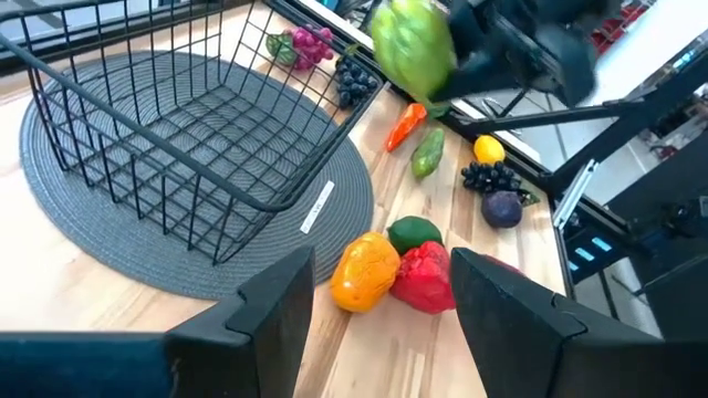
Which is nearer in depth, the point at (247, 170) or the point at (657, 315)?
the point at (247, 170)
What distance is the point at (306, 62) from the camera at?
0.596 metres
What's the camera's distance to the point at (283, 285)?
0.077 metres
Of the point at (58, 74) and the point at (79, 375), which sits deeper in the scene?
the point at (58, 74)
